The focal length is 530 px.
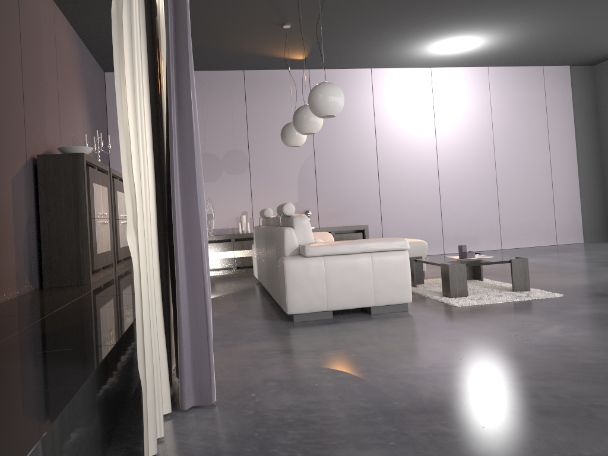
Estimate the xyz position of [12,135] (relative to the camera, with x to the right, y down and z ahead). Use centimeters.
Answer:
(-212, -48, 383)

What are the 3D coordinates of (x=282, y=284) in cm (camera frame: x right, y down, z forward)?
(-15, 59, 375)

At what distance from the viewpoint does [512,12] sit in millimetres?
6236

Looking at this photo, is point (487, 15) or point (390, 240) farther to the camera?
point (487, 15)

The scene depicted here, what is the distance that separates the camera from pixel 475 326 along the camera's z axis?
3206 mm

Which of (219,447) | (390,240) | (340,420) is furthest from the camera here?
(390,240)

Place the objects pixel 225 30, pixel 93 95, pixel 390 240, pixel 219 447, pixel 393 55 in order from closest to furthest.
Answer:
pixel 219 447
pixel 390 240
pixel 225 30
pixel 93 95
pixel 393 55

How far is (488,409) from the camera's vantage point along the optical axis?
6.20 ft

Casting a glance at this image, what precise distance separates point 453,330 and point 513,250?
558 cm

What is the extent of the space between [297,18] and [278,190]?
108 inches

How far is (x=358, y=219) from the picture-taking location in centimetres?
815

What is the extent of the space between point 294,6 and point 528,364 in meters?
4.48

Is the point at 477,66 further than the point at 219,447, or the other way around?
the point at 477,66

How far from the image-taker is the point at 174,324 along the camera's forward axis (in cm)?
252

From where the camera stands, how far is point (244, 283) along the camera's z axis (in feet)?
20.3

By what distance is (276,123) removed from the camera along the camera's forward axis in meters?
7.99

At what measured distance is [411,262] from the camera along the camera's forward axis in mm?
4963

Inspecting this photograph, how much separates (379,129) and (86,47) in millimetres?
4322

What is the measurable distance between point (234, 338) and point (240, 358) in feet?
1.60

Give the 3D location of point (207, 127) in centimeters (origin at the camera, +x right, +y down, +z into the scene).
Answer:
(-143, -110, 780)

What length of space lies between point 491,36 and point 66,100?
5380mm

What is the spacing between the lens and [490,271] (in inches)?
229

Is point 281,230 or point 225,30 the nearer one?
point 281,230
